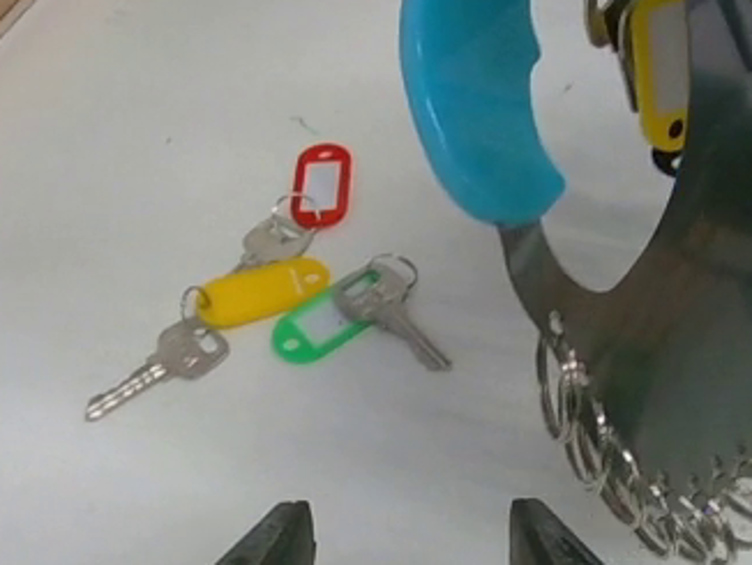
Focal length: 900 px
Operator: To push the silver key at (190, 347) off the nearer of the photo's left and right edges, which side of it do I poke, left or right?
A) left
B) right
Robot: B)
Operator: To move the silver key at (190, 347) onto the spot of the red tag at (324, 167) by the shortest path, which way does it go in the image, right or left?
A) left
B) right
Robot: B)
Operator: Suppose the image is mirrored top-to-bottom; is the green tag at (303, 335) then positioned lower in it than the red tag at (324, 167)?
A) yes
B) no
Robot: B)
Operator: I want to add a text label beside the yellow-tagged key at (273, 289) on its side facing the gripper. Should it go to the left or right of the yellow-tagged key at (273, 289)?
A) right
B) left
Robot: A)
